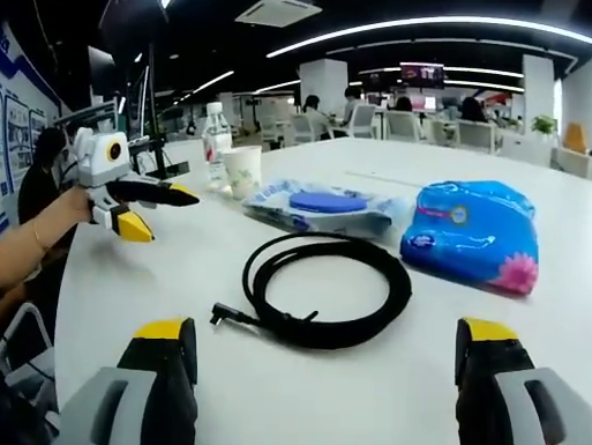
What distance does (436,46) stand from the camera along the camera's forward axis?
332.2 cm

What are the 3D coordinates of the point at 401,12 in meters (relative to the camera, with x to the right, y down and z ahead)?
(1.525, -3.262, 2.458)

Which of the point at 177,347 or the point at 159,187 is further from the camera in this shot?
the point at 159,187

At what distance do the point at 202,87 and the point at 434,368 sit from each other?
599.8 centimetres

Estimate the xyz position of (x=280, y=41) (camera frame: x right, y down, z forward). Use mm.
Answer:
(-395, -3568, 3867)

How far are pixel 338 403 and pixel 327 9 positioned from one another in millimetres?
4281

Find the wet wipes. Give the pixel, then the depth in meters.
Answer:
(322, 208), 0.295 meters

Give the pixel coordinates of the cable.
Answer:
(322, 288)

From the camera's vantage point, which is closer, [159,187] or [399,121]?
[159,187]

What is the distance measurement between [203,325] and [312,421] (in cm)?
10.8

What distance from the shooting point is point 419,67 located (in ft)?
7.830

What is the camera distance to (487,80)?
307.3 cm

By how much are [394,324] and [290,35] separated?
5.100m

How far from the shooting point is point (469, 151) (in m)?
0.731

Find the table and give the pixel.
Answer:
[577, 314]

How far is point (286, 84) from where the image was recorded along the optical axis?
4908mm

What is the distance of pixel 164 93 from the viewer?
4474 millimetres

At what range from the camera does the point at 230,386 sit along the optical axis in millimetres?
119

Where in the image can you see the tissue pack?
(469, 235)

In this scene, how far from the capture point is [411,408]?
91mm

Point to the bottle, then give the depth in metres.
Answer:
[215,146], 0.437 metres

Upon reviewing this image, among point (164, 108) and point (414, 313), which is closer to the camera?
point (414, 313)
